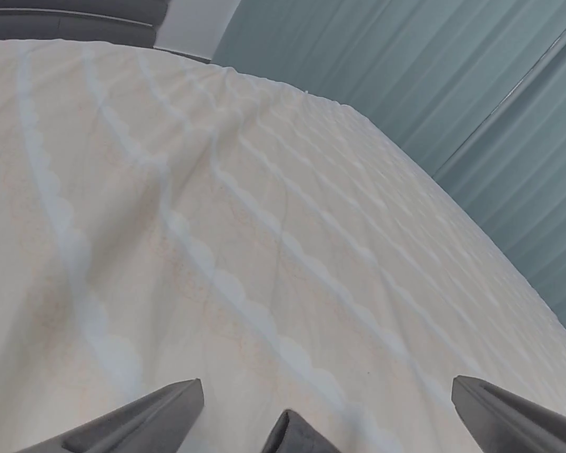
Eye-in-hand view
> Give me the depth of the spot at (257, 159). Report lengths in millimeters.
About 298 mm.
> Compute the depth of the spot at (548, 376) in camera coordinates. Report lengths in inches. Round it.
Around 12 in.
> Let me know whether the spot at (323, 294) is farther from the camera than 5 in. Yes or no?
yes
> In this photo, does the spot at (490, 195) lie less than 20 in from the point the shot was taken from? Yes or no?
no
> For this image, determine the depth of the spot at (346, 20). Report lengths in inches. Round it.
Its depth is about 50 in.
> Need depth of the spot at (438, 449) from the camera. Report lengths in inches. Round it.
5 in, roughly.
